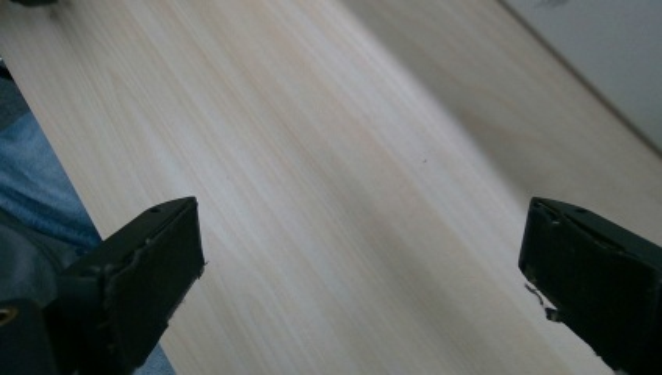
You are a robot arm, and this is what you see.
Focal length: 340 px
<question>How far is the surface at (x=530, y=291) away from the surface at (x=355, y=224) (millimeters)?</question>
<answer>106 mm</answer>
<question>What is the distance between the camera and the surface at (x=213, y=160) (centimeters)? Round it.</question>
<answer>23 cm</answer>
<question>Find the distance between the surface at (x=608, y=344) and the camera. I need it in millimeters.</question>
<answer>67 mm</answer>
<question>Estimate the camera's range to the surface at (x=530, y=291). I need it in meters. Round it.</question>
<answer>0.19 m</answer>
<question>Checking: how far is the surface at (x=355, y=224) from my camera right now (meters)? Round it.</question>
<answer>0.21 m</answer>
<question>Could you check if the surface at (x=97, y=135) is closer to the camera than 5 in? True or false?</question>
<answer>false</answer>
